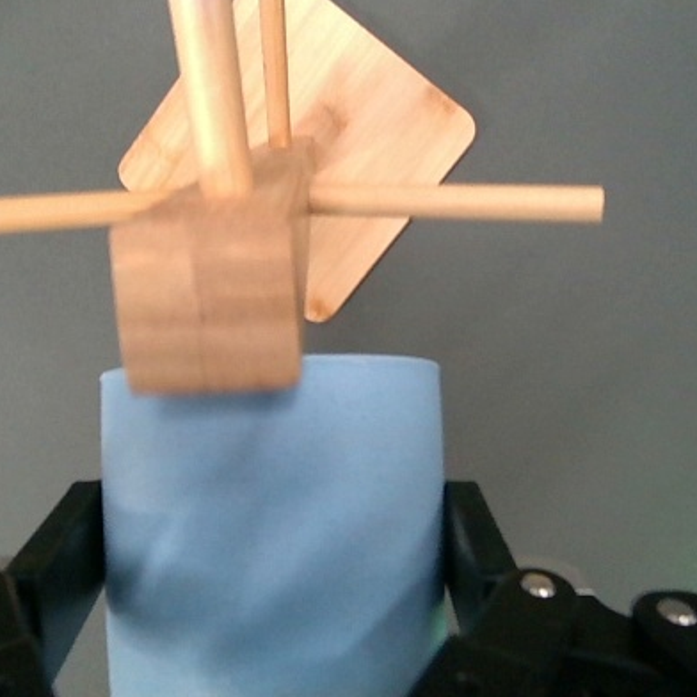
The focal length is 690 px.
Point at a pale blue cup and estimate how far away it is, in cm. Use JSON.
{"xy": [272, 518], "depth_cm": 11.5}
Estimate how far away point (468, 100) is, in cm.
41.7
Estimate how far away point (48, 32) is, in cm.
41.2
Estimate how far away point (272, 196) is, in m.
0.115
